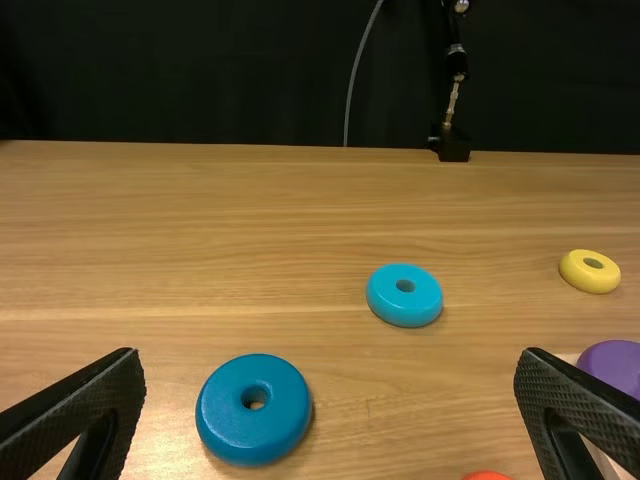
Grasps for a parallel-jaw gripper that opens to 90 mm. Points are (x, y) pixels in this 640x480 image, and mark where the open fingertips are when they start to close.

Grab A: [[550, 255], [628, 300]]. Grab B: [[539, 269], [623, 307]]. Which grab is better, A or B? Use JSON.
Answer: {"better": "A", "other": "slips"}

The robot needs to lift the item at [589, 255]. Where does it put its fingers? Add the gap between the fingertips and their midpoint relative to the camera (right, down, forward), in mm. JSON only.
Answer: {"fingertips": [[547, 259], [628, 295]], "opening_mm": 70, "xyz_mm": [248, 36, 366]}

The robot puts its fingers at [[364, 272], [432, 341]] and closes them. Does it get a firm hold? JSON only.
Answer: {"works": true}

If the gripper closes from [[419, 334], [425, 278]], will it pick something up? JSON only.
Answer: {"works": true}

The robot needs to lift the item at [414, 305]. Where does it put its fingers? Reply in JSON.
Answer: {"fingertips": [[354, 287], [453, 314]]}

